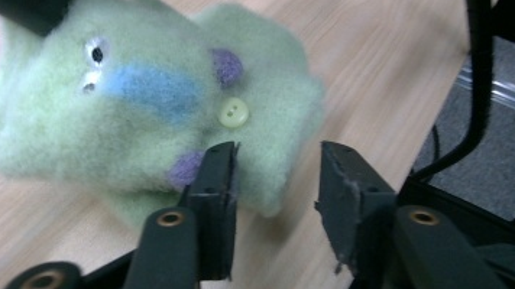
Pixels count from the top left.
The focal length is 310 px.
Given the location of the yellow button at 235,113, what camera-frame translation (left/right, up/down, forward/back) would bring the toy at 146,83 to it?
=> 26mm right, 7mm down and 23mm forward
Does the yellow button at 235,113 measure over 25mm across?
=> no
